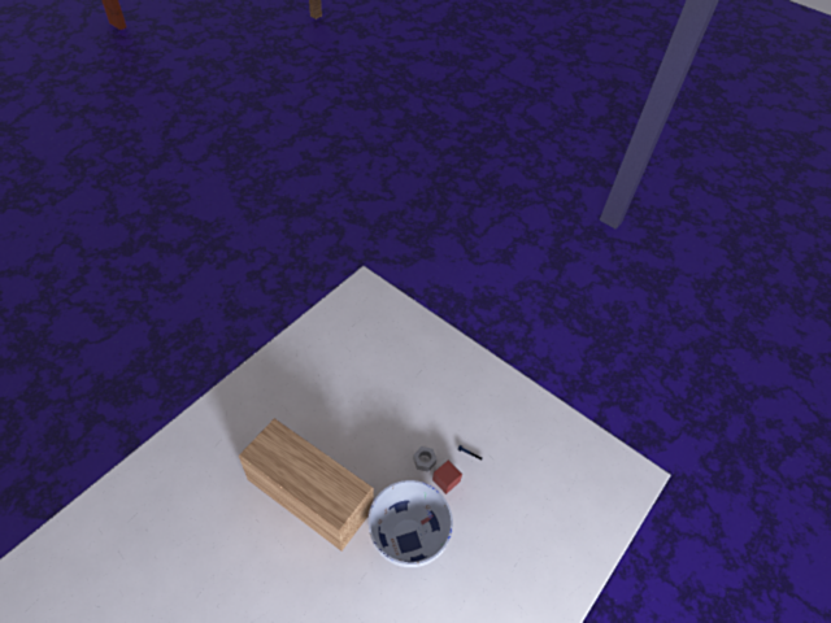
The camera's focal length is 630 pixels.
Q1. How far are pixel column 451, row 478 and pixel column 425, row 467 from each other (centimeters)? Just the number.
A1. 5

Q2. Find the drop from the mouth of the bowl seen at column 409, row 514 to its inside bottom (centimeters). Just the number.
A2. 6

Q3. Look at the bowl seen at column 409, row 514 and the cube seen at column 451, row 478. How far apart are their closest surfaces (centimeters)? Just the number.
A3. 3

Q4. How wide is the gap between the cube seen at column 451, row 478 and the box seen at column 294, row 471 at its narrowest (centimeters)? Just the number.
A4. 10

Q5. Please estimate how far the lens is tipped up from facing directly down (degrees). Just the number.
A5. 38

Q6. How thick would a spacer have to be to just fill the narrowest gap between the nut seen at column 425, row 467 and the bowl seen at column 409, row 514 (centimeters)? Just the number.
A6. 5

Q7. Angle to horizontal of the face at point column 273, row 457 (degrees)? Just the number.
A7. 0

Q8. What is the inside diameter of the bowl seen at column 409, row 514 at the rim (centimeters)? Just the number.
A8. 11

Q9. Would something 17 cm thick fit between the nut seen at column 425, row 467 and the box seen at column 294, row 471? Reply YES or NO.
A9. NO

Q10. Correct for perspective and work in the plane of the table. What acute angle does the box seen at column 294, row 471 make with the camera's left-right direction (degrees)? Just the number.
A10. 35

